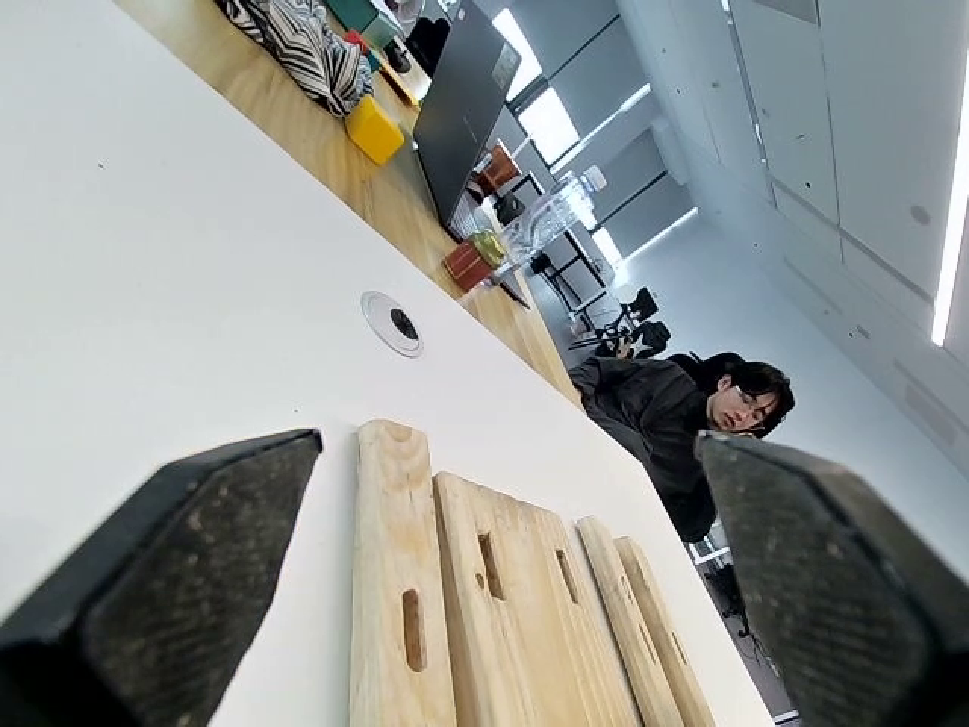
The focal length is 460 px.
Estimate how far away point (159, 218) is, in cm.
21.8
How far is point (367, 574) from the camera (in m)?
0.182
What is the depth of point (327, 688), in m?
0.165
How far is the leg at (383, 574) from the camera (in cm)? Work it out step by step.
Real span ≈ 3.7 cm
Opposite edges: (353, 574), (439, 574)
Apparent span = 439 − 353 = 86 px
Depth = focal length × real span ÷ apparent span = 460 × 3.7 ÷ 86 = 19.8 cm
